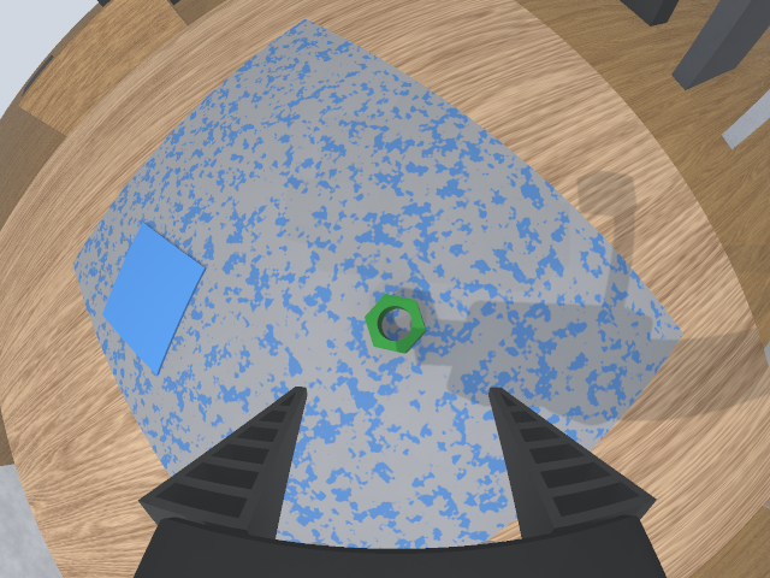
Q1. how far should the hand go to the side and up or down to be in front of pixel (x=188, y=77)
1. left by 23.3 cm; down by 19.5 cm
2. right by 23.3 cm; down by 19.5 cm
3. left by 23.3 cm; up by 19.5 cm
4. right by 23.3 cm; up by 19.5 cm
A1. 3

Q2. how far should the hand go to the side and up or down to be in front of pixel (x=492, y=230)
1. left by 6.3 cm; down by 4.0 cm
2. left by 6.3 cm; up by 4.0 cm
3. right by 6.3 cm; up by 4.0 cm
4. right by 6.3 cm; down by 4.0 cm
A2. 3

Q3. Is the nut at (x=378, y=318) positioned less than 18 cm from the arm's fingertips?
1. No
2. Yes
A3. 2

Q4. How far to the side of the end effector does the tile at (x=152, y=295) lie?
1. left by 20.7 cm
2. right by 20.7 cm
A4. 1

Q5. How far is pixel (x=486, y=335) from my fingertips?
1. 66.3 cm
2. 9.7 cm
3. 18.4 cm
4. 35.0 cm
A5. 2

